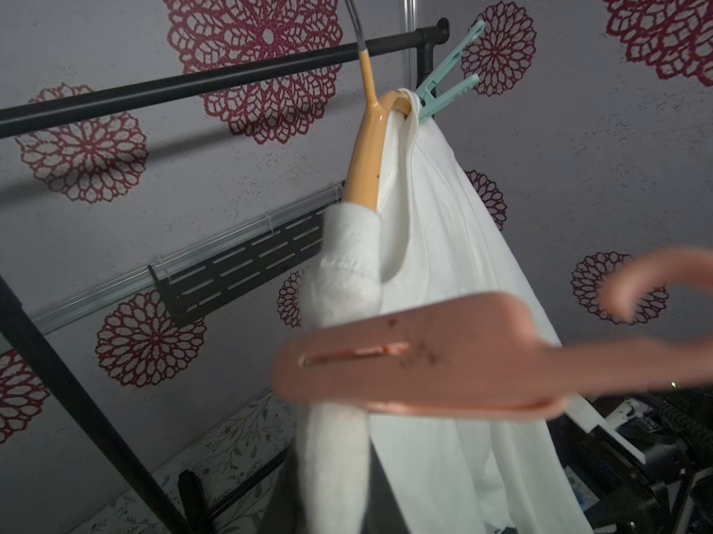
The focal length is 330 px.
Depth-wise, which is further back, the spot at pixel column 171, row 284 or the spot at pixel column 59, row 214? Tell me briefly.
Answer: I'd go with the spot at pixel column 171, row 284.
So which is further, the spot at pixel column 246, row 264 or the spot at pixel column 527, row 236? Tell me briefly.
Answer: the spot at pixel column 527, row 236
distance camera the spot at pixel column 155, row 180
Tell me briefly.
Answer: About 55.4 cm.
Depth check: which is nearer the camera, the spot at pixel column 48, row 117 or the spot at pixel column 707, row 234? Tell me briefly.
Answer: That would be the spot at pixel column 48, row 117.
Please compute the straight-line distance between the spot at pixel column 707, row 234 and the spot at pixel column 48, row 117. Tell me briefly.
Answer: Roughly 96.4 cm in a straight line.
